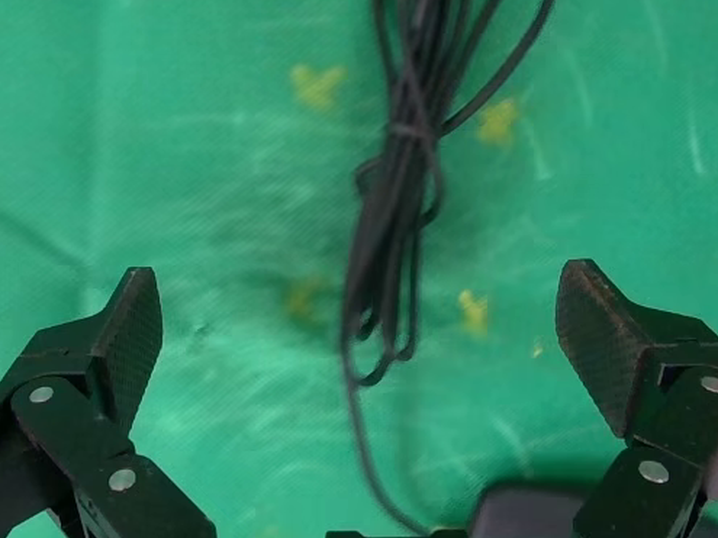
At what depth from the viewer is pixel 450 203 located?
188 millimetres

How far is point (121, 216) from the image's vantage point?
0.161 m

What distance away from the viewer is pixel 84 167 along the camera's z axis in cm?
15.6

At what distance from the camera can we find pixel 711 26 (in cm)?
20.3

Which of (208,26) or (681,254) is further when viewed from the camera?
(681,254)

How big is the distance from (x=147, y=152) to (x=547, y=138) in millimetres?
117

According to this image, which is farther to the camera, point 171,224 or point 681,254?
point 681,254

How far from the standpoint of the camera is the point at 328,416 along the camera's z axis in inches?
7.45

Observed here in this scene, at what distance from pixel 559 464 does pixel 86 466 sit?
175 millimetres

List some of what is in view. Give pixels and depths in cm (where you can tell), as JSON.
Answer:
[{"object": "mouse", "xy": [540, 511], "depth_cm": 20.3}, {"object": "cord", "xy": [415, 112]}]

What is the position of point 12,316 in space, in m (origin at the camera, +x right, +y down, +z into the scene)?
(-0.090, 0.012, 0.157)

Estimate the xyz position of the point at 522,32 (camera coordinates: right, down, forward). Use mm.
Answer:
(47, -69, 185)

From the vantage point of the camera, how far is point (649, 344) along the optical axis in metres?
0.116

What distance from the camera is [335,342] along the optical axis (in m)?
0.185

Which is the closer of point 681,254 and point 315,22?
point 315,22

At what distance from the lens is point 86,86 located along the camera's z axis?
15.2 centimetres

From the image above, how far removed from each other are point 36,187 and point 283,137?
2.54 inches

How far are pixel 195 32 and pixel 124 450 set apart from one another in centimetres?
11.2
